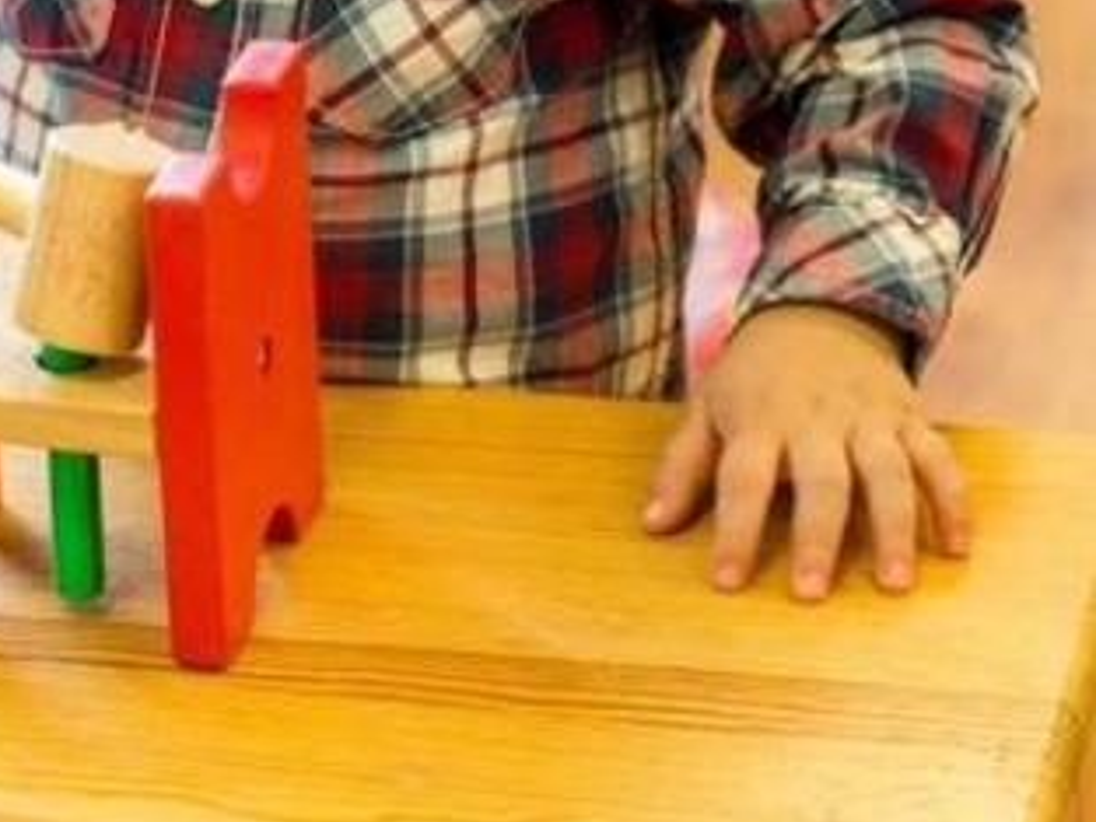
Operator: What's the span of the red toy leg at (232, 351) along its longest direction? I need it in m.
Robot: 0.15 m
